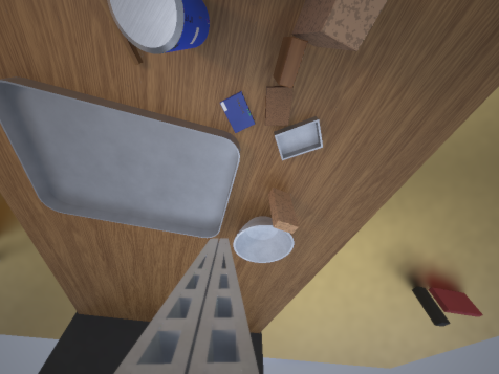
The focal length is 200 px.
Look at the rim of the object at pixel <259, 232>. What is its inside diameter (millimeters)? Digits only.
124
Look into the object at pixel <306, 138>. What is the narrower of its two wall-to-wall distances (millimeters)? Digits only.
42
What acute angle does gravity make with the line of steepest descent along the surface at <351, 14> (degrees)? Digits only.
90
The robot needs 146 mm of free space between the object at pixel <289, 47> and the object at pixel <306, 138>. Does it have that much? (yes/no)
no
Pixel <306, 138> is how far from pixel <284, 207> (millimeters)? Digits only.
125
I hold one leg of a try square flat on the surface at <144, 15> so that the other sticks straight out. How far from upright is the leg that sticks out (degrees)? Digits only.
0
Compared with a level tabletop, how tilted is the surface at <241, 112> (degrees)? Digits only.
0
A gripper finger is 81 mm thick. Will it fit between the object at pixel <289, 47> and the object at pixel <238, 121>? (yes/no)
no
